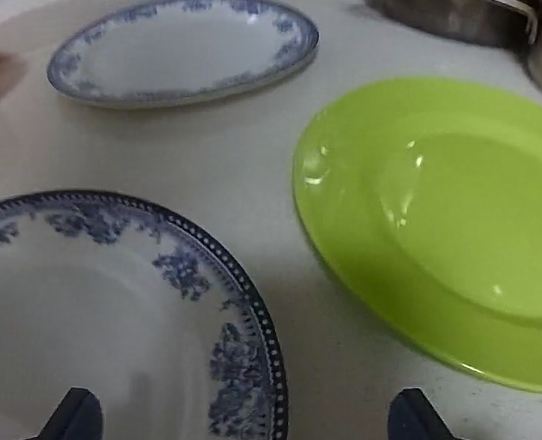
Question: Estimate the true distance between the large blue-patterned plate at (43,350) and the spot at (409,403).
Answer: 13.7 cm.

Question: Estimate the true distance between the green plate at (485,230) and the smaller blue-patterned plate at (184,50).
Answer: 25.9 cm.

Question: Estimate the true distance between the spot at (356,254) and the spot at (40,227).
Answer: 14.1 cm.

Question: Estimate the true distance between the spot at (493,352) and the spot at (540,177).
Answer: 13.5 cm.

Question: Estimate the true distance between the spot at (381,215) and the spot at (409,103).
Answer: 9.2 cm.

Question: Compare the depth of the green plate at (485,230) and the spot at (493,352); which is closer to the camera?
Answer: The spot at (493,352).

